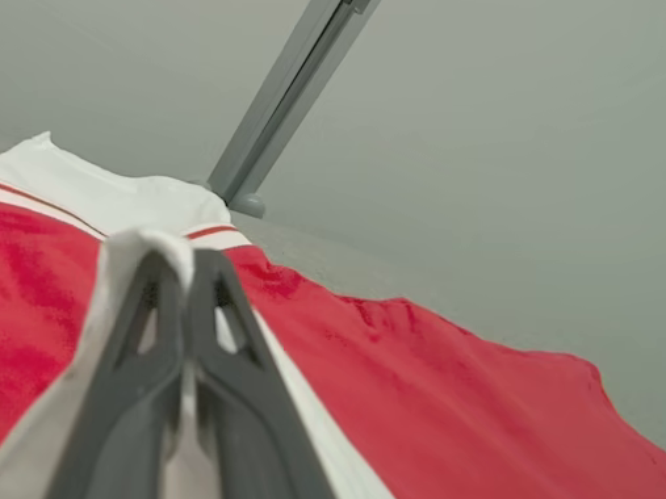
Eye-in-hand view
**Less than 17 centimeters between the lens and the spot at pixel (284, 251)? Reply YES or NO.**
NO.

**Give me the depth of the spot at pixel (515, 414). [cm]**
Relative to the camera, the spot at pixel (515, 414) sits at a depth of 35.6 centimeters.

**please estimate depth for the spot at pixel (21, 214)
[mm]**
Measured from the camera, the spot at pixel (21, 214) is 247 millimeters away.

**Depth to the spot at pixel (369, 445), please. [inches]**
The camera is separated from the spot at pixel (369, 445) by 10.9 inches.

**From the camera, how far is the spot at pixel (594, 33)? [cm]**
The spot at pixel (594, 33) has a depth from the camera of 71.0 centimeters.

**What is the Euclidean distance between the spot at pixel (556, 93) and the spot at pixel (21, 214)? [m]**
The real-world distance between the spot at pixel (556, 93) and the spot at pixel (21, 214) is approximately 0.637 meters.

